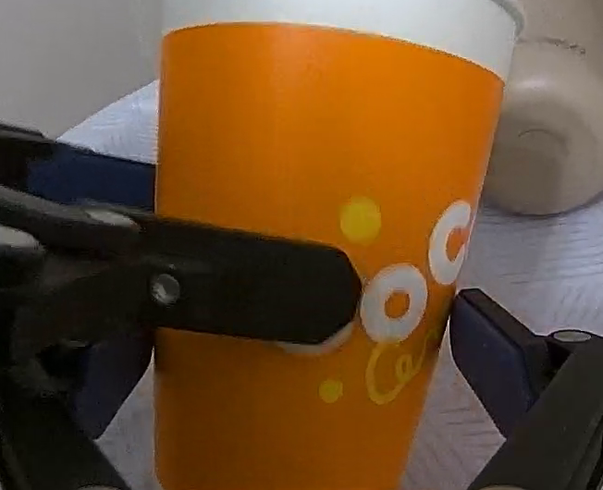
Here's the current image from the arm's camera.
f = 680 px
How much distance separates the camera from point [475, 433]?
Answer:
20.9 centimeters
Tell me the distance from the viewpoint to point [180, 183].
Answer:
12.8 centimeters
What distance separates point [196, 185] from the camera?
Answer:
12.5 centimeters
